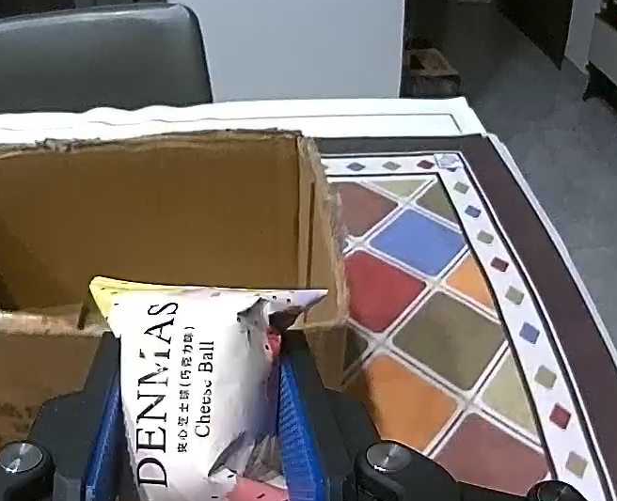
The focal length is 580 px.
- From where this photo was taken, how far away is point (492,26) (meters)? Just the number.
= 2.994
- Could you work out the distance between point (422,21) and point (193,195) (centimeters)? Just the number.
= 301.2
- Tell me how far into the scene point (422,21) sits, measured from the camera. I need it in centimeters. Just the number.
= 300.1
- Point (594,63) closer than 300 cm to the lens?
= yep
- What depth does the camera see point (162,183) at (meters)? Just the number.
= 0.333
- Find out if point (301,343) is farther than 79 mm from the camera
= yep
